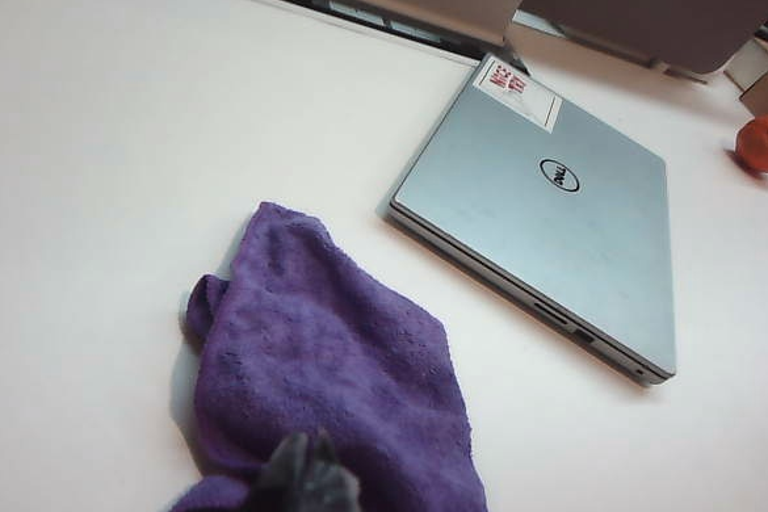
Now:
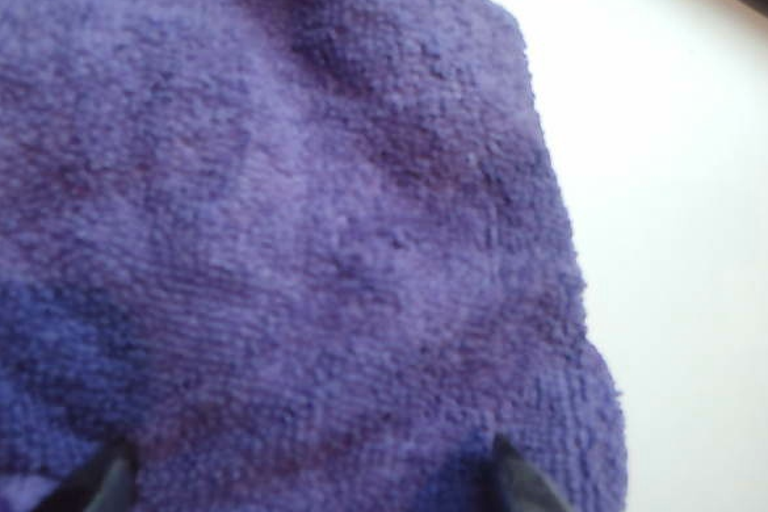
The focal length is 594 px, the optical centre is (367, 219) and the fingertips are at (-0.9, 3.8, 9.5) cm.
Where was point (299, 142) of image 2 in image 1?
[361, 360]
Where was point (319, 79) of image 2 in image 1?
[366, 340]
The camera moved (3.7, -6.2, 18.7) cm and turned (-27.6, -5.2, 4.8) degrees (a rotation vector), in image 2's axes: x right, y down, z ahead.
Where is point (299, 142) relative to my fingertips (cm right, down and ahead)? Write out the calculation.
Match in image 1: (361, 360)
Lens distortion: small
With the camera's turn undone = (361, 360) rotated by (27.6, 5.2, -4.8) degrees = (416, 66)
Parallax in x = 416 - 299 = 117 px
Pixels from centre = 416 - 367 = 49 px
Depth = (focal length * move right - pixels from centre * move ahead) / parallax = (594 * 3.7 - 49 * 18.7) / 117 = (2197.8 - 916.3) / 117 = 1281.5 / 117 = 11.0 cm
Right of the camera = (x - centre x) * depth / focal length = (299 - 367) * 11.0 / 594 = -1.3 cm
Down from the camera = (y - centre y) * depth / focal length = (142 - 219) * 11.0 / 594 = -1.4 cm
Offset = (right, down, depth) - fingertips = (-1.3, -1.4, 11.0) - (-0.9, 3.8, 9.5) = (-0.4, -5.2, 1.5) cm
Between the fingers? no
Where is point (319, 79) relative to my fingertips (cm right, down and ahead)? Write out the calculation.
Match in image 1: (366, 340)
Lens distortion: small
With the camera's turn undone = (366, 340) rotated by (27.6, 5.2, -4.8) degrees = (420, 45)
Parallax in x = 420 - 319 = 101 px
Pixels from centre = 420 - 367 = 53 px
Depth = (focal length * move right - pixels from centre * move ahead) / parallax = (594 * 3.7 - 53 * 18.7) / 101 = (2197.8 - 991.1) / 101 = 1206.7 / 101 = 11.9 cm
Right of the camera = (x - centre x) * depth / focal length = (319 - 367) * 11.9 / 594 = -1.0 cm
Down from the camera = (y - centre y) * depth / focal length = (79 - 219) * 11.9 / 594 = -2.8 cm
Offset = (right, down, depth) - fingertips = (-1.0, -2.8, 11.9) - (-0.9, 3.8, 9.5) = (-0.1, -6.6, 2.4) cm
Between the fingers? no
